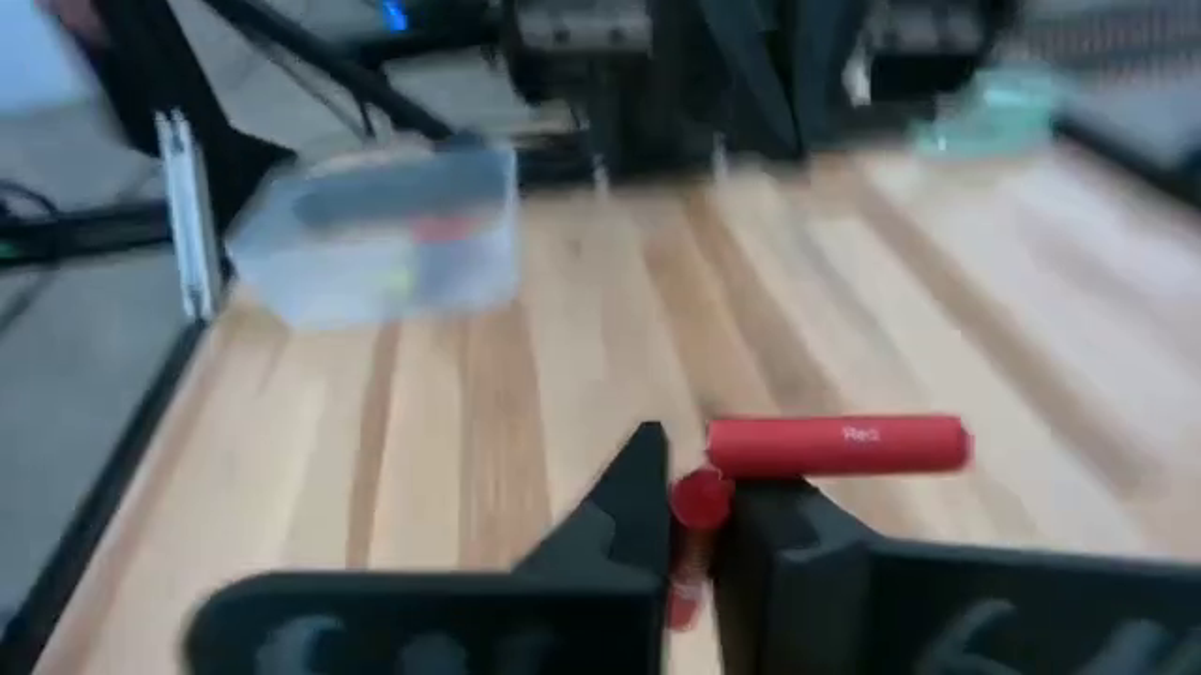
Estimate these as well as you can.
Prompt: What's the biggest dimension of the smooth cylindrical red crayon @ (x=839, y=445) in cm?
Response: I'd put the smooth cylindrical red crayon @ (x=839, y=445) at 3.4 cm.

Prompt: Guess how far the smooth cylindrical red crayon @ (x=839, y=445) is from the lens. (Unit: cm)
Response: About 7.6 cm from the camera.

